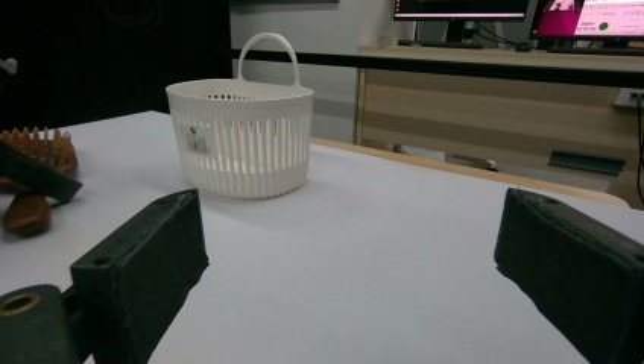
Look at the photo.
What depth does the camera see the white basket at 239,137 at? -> 301 mm.
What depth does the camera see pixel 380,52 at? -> 1366 mm.
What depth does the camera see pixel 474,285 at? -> 225 mm.
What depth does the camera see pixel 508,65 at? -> 956 mm.
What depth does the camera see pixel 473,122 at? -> 1334 mm.
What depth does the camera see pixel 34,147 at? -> 382 mm.
